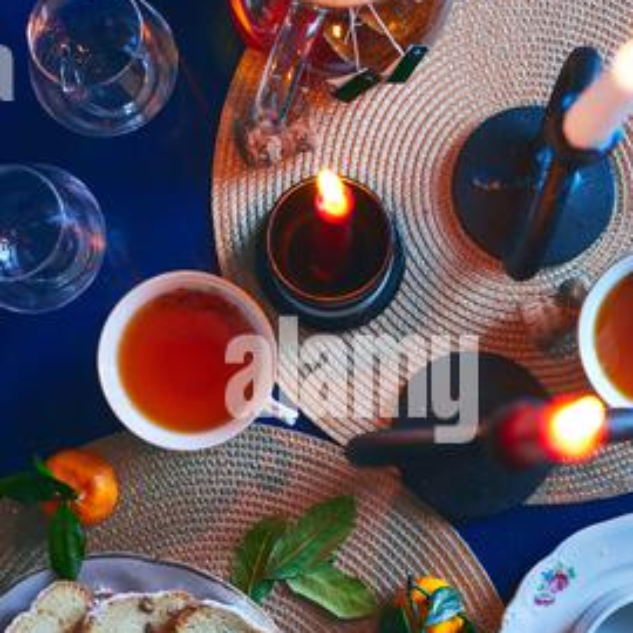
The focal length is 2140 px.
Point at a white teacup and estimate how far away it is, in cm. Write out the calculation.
Position in the image: (259, 378)
Endpoints: (104, 329), (296, 413)
Size in the image = sqrt((296 - 104)^2 + (413 - 329)^2) = 210 px
Real size: about 11.0 cm
Depth = focal length * real size / size in the image = 2140 * 11.0 / 210 = 112.1 cm
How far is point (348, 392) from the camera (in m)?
1.139
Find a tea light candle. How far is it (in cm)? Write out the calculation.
Position in the image: (331, 254)
Endpoints: (312, 179), (348, 327)
Size in the image = sqrt((348 - 312)^2 + (327 - 179)^2) = 152 px
Real size: about 8.0 cm
Depth = focal length * real size / size in the image = 2140 * 8.0 / 152 = 112.6 cm
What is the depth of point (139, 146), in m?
1.148
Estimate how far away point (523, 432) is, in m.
1.029
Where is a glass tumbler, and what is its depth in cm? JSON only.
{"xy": [99, 57], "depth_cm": 114.2}
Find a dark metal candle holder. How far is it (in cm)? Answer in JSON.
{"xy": [481, 455], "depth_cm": 112.6}
